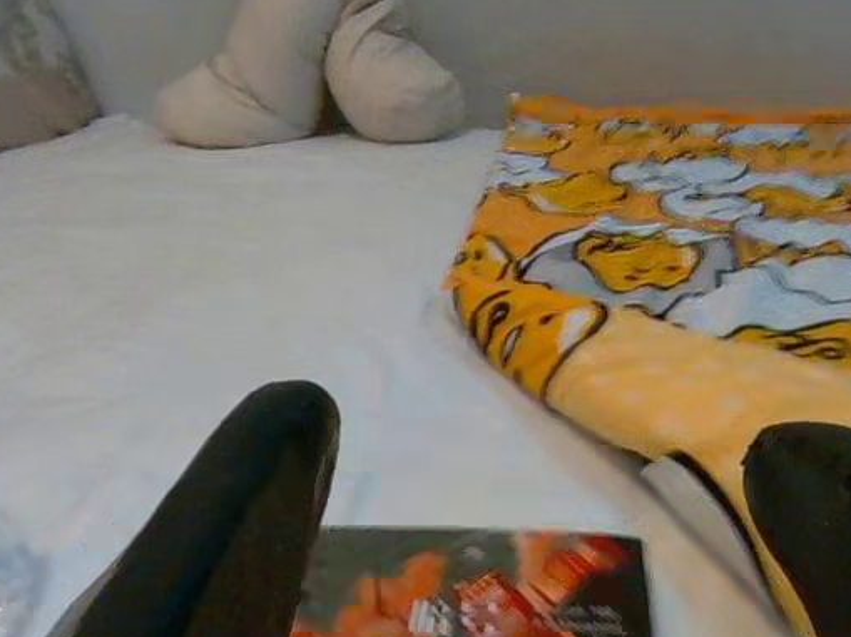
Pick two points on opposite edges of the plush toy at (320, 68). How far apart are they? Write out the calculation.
True size: about 37.8 cm
Edges: (196, 68), (442, 68)
Apparent size = 442 - 196 = 246 px
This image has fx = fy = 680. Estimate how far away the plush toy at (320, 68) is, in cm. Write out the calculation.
Distance = focal length * true size / apparent size = 680 * 37.8 / 246 = 104.5 cm
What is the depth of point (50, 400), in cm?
41.1
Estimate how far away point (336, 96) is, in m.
1.000
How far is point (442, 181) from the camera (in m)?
0.802
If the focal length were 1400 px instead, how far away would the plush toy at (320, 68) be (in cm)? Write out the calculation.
Distance = focal length * true size / apparent size = 1400 * 37.8 / 246 = 215.1 cm
